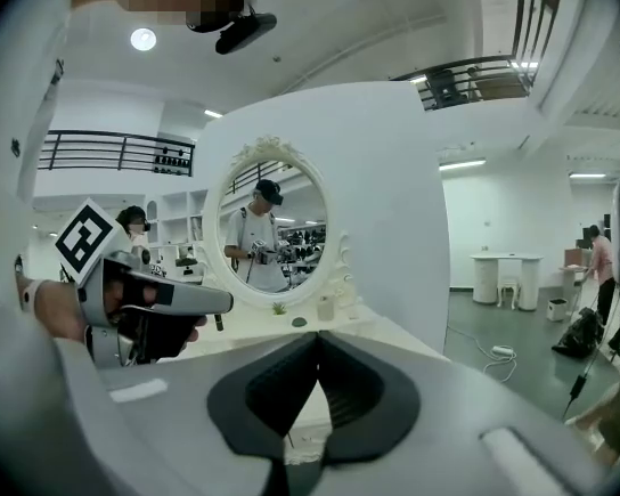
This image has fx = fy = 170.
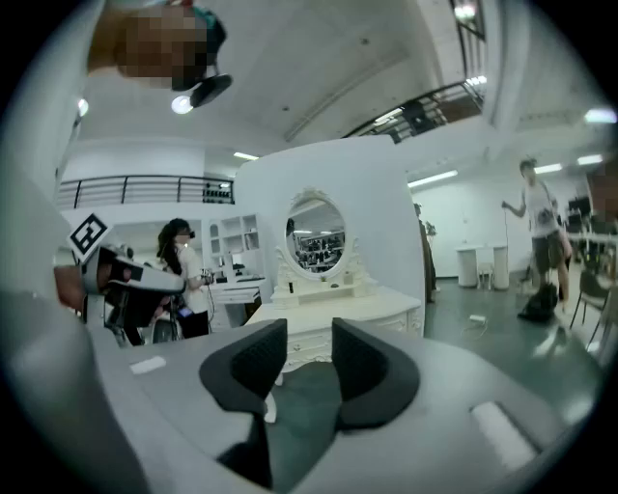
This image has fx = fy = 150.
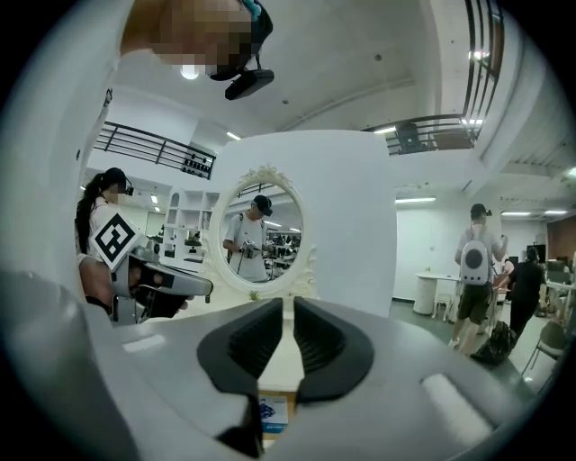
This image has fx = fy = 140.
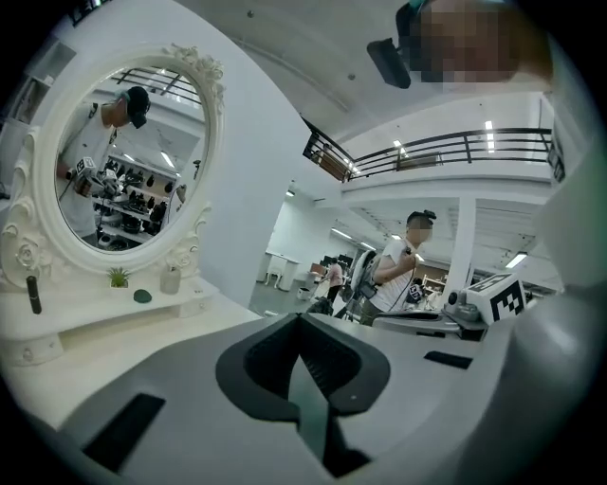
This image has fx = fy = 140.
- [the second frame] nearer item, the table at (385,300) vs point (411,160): the table at (385,300)
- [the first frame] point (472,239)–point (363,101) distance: 9.6 feet
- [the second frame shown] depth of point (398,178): 3.4 feet
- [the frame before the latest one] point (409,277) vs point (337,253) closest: point (337,253)
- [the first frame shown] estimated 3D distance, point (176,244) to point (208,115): 12.2 feet
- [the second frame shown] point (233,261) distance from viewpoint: 7.8 feet
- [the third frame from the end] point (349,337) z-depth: 0.3 feet
